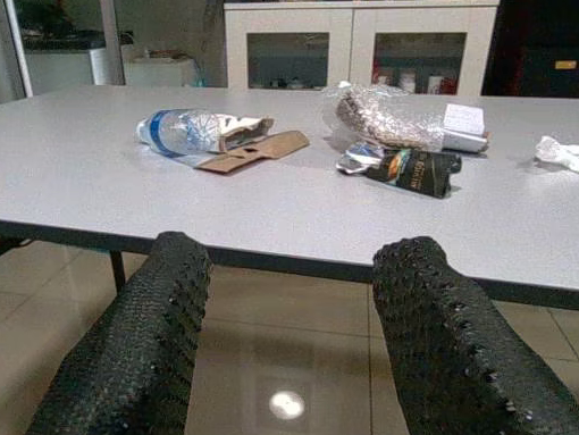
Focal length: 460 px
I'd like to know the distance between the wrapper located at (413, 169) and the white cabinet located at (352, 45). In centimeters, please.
91.5
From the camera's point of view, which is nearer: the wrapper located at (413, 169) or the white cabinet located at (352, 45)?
wrapper
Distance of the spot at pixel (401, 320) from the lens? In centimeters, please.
9.2
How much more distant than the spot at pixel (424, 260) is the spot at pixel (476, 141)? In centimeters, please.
44.5
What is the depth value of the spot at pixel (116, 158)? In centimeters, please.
55.0
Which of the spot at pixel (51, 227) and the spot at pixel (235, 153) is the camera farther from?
spot at pixel (235, 153)
